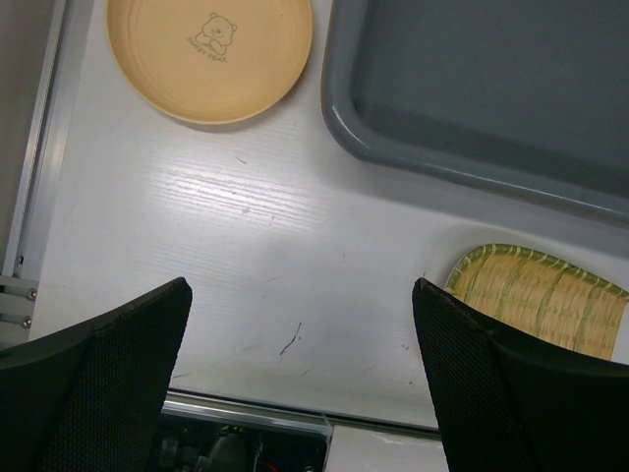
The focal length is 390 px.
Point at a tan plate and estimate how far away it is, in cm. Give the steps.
Position in the image: (217, 61)
Opposite edges: (117, 61), (306, 61)
Size in pixels = 306 - 117 = 189 px
Actual size ≈ 18.2 cm
Depth = focal length × actual size / size in pixels = 390 × 18.2 / 189 = 37.6 cm
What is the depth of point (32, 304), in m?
0.400
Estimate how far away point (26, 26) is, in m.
0.381
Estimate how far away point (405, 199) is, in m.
0.414
